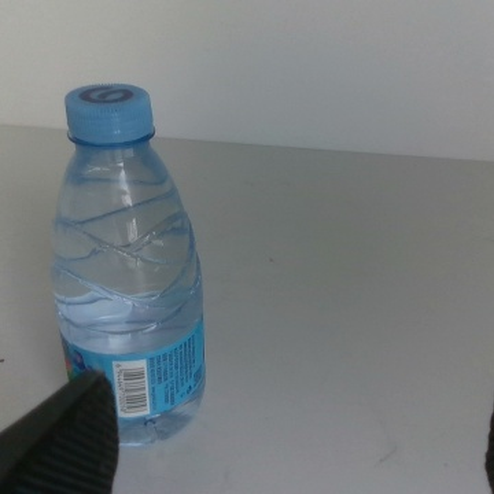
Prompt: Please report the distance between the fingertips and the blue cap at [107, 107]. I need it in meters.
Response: 0.142 metres

